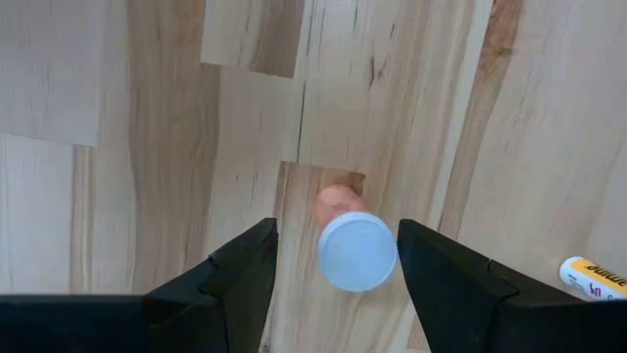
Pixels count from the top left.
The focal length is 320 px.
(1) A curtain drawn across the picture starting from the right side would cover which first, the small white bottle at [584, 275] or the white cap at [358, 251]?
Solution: The small white bottle.
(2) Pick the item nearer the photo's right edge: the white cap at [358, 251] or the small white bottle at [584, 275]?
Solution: The small white bottle.
